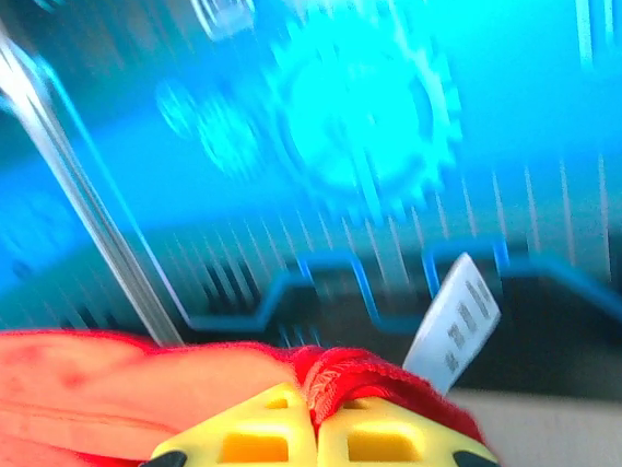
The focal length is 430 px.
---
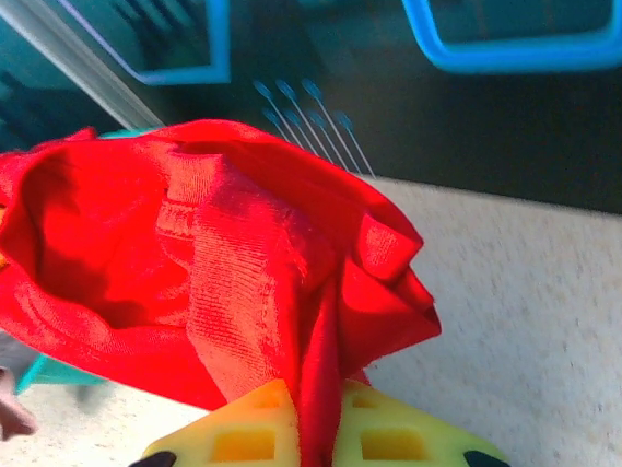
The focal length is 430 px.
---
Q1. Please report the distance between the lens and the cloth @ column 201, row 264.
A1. The z-distance from the camera to the cloth @ column 201, row 264 is 4.0 in.

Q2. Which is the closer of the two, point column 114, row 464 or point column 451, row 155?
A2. Looking at point column 114, row 464 and point column 451, row 155, the camera sits closer to point column 451, row 155.

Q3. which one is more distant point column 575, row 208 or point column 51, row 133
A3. As for point column 575, row 208 and point column 51, row 133, the farther away is point column 51, row 133.

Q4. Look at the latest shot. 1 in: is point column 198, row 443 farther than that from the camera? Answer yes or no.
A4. yes

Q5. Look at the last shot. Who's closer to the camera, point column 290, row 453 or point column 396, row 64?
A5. Comparing how far point column 290, row 453 and point column 396, row 64 are from the camera, the nearer is point column 290, row 453.

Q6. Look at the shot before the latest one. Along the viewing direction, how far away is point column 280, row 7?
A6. Judging by eye, point column 280, row 7 is 21.6 in from the camera.

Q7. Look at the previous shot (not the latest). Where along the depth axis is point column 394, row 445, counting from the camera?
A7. From where the picture was taken, point column 394, row 445 is about 2.8 in away.

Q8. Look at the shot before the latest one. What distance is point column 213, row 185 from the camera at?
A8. Measured from the camera, point column 213, row 185 is 29.3 in away.

